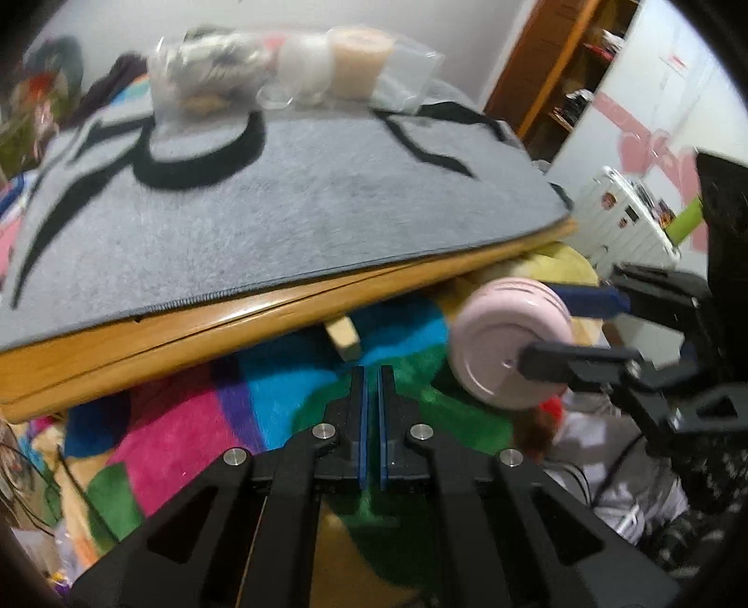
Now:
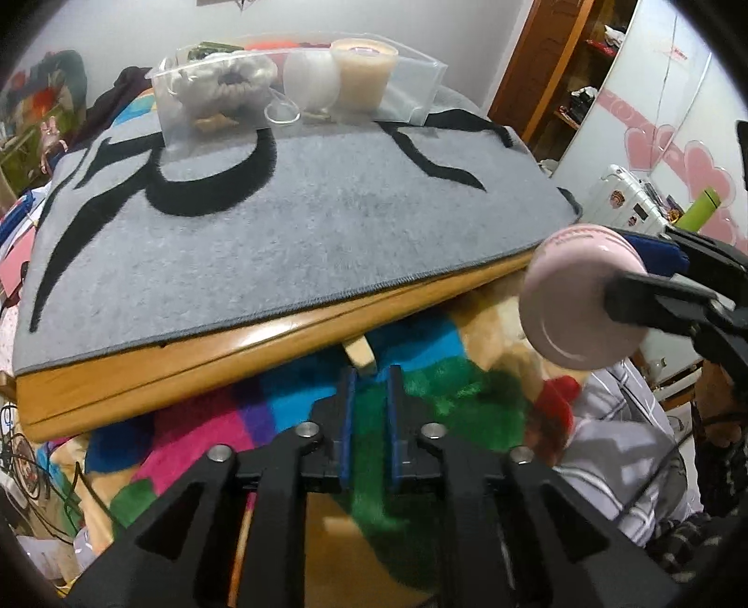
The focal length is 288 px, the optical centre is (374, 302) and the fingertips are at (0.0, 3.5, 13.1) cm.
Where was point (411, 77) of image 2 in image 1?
[406, 67]
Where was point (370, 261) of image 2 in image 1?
[356, 240]
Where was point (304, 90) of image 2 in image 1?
[298, 75]
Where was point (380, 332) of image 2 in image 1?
[365, 312]
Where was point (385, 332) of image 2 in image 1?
[370, 314]
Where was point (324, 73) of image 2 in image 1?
[318, 59]
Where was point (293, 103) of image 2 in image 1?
[286, 88]
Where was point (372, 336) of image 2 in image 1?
[356, 316]
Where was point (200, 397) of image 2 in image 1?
[176, 375]
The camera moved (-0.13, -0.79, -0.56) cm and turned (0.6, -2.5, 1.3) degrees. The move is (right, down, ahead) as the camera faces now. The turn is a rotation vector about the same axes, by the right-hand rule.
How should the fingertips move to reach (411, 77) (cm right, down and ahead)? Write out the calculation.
Same point in image 1: (406, 67)
Lens distortion: too large to triangulate
Depth ≈ 20.2 cm
Right of the camera ≈ 3.4 cm
Down from the camera ≈ -20.5 cm
Offset = (right, down, depth) − fingertips = (3.4, -20.5, 20.2) − (0.0, 3.5, 13.1) = (3.4, -24.0, 7.1) cm
Between the fingers? no
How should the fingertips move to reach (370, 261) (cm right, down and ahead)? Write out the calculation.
Same point in image 1: (356, 240)
Lens distortion: small
With the camera's turn undone = (356, 240) rotated by (-0.6, 2.5, -1.3) degrees = (367, 244)
Disparity in y = 244 − 261 = -17 px
Pixels from centre = 244 − 302 = -58 px
Depth = (focal length × move down − pixels from centre × move ahead) ÷ disparity = (288 × (-0.79) − (-58) × (-0.56)) ÷ (-17) = (-227.52 − 32.48) ÷ (-17) = -260 ÷ (-17) = 15.3 cm
Right of the camera = (x − centre x) × depth ÷ focal length = (370 − 374) × 15.3 ÷ 288 = -0.2 cm
Down from the camera = (y − centre y) × depth ÷ focal length = (261 − 302) × 15.3 ÷ 288 = -2.2 cm
Offset = (right, down, depth) − fingertips = (-0.2, -2.2, 15.3) − (0.0, 3.5, 13.1) = (-0.2, -5.7, 2.2) cm
Between the fingers? no
